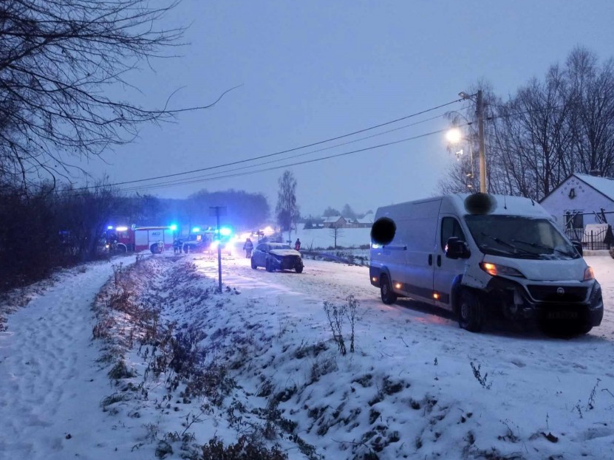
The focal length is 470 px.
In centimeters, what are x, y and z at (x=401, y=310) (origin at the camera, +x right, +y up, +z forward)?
(229, -195, 1134)

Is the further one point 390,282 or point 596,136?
point 596,136

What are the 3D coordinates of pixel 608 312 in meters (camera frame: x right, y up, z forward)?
(7.12, -1.96, 11.08)

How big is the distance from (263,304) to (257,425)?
635cm

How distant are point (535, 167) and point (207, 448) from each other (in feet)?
141

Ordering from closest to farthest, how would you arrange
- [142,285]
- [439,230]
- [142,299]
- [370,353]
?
[370,353], [439,230], [142,299], [142,285]

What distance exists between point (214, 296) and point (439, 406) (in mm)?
10366

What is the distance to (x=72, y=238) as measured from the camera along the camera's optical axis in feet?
106

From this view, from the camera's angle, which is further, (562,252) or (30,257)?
(30,257)

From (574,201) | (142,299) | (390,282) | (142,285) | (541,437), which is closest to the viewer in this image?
(541,437)

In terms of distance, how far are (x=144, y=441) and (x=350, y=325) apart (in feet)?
15.8

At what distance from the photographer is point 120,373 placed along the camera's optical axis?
6.38 metres

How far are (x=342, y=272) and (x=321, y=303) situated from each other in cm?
1239

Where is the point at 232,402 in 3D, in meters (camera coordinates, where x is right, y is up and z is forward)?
(-0.99, -2.29, 6.23)

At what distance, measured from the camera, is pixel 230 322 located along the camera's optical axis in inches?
427

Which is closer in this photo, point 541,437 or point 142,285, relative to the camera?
point 541,437

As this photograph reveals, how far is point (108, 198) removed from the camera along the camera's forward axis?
3561cm

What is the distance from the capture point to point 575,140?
40.5m

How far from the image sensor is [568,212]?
37.7 meters

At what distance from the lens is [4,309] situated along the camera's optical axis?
12266 millimetres

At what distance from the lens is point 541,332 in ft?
27.5

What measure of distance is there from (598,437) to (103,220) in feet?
120

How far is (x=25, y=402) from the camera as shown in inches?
221
